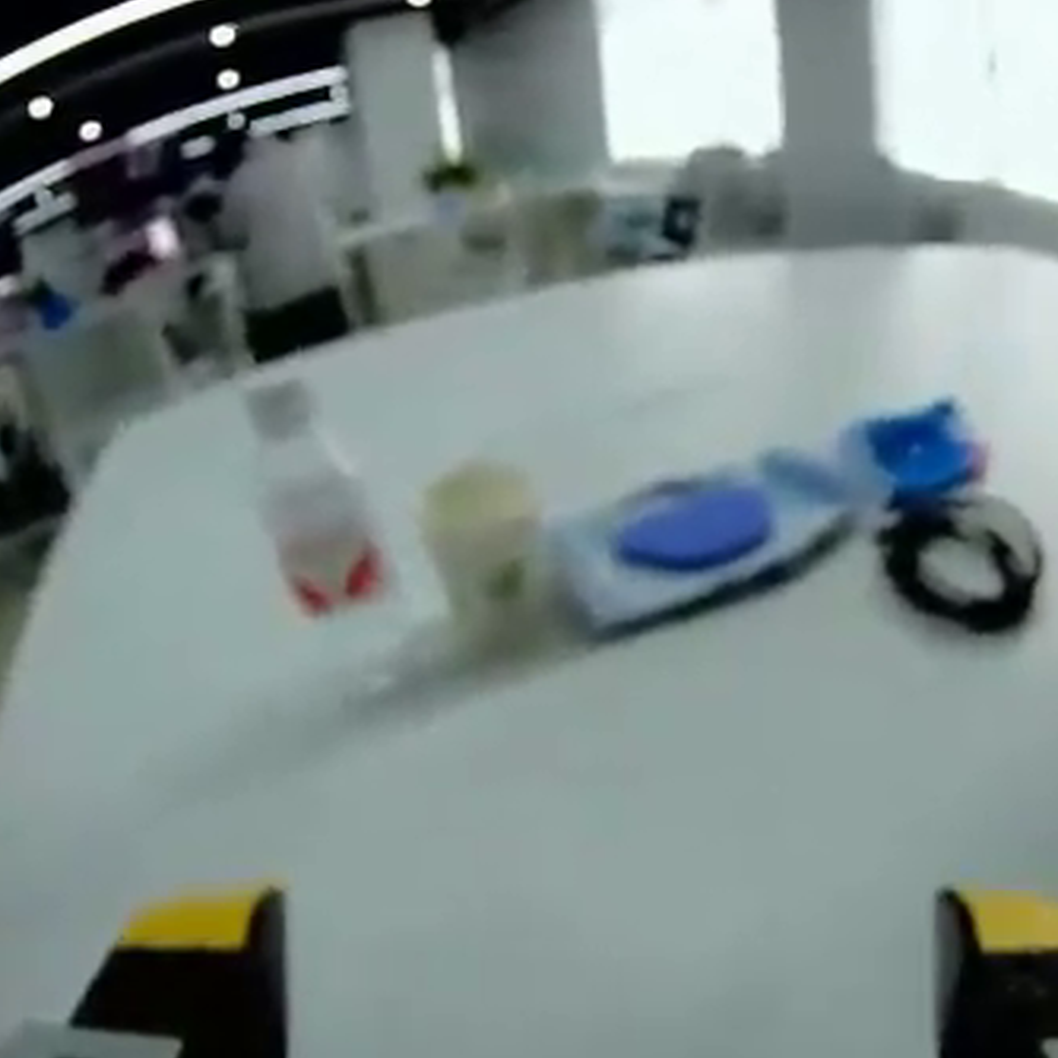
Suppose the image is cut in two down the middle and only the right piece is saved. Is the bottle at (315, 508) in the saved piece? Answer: No.
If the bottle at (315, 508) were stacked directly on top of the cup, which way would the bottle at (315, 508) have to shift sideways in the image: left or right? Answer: Right.
